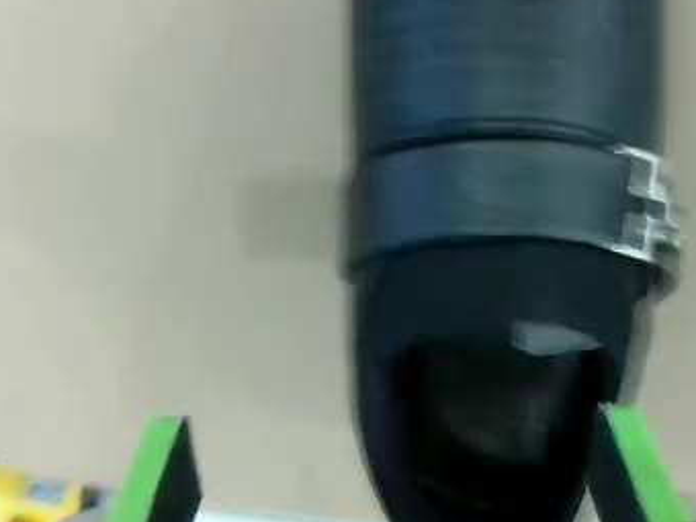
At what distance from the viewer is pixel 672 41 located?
0.674 ft

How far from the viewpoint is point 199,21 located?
22.1 cm

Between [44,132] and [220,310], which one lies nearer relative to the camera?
[44,132]

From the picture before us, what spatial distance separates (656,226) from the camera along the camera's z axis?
155 millimetres

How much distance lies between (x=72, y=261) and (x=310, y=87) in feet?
0.38

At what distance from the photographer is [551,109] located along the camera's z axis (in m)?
0.15

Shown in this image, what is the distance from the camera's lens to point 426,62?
156 millimetres

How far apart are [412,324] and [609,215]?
4.7 cm

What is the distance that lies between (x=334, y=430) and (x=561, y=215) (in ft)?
0.57

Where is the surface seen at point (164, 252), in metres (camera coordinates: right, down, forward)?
(-0.066, -0.003, 0.263)

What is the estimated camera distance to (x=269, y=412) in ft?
0.96

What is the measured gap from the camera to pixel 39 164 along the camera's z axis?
0.25m

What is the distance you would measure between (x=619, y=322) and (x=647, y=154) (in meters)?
0.04

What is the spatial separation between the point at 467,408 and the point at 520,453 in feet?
0.06

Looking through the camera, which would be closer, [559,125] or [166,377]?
[559,125]

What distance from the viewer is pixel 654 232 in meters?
0.15

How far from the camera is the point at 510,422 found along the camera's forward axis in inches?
6.94

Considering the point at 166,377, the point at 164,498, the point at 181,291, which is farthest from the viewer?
the point at 166,377

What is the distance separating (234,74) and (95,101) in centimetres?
5.1

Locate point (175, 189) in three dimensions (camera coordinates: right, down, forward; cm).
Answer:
(-6.0, -2.4, 25.1)

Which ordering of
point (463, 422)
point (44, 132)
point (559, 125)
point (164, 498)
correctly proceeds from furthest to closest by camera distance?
point (44, 132)
point (463, 422)
point (559, 125)
point (164, 498)

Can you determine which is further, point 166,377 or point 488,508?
point 166,377

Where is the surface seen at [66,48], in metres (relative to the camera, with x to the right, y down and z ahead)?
(-0.095, -0.070, 0.231)
